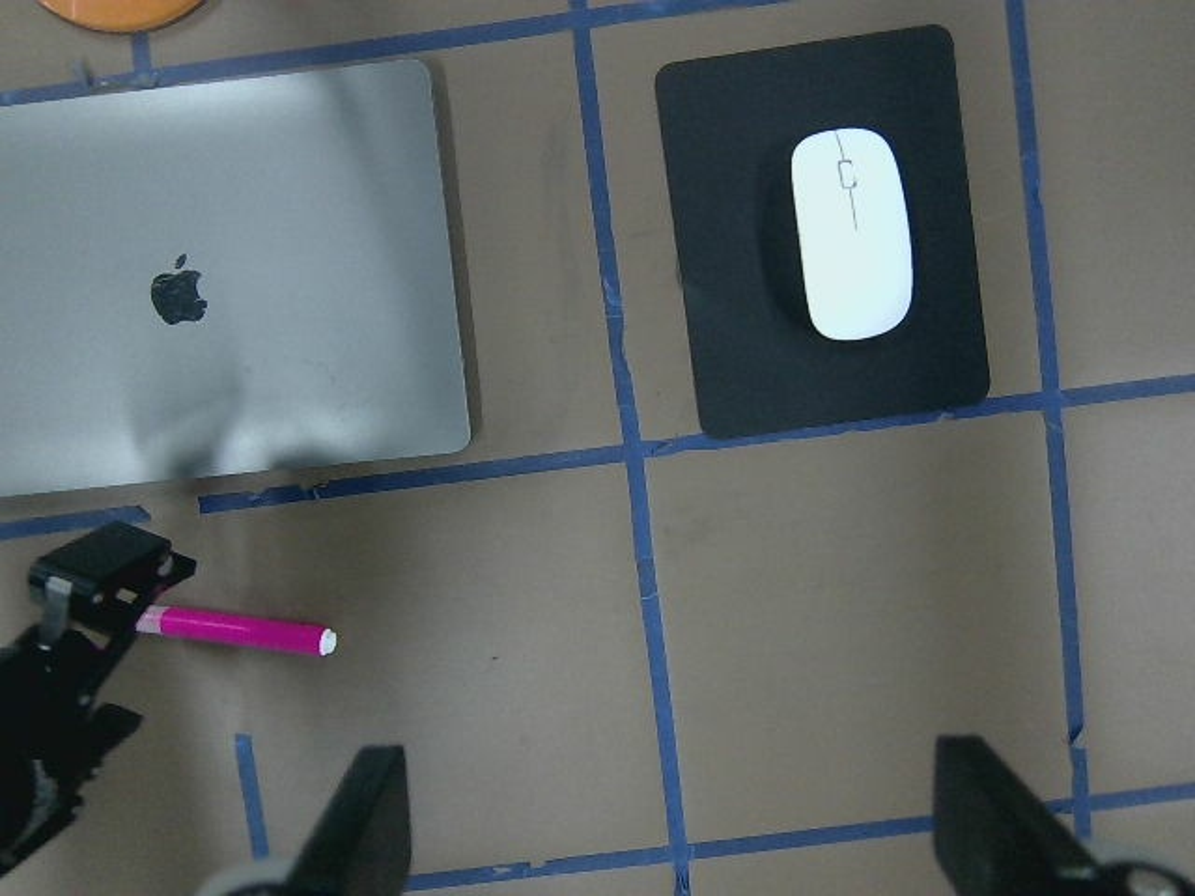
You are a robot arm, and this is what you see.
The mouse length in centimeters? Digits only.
11.1
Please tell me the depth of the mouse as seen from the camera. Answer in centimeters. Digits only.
45.9
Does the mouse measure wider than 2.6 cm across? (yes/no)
yes
